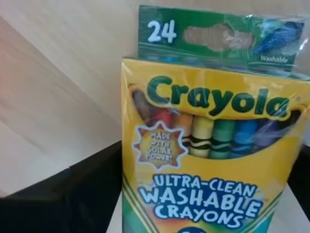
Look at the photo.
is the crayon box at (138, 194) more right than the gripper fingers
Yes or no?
no
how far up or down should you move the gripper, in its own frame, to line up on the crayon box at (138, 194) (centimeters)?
0.5 cm down
